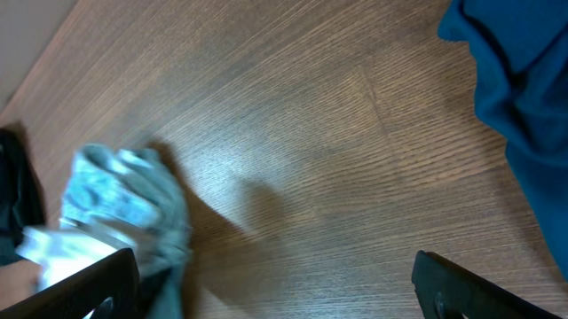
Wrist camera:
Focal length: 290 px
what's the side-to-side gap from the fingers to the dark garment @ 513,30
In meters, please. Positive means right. 0.107
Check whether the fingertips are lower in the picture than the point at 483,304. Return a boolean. false
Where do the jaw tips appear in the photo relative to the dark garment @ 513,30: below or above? below
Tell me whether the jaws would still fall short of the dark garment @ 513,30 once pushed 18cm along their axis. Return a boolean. false
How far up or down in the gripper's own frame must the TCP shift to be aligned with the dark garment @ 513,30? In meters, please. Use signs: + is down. -0.070
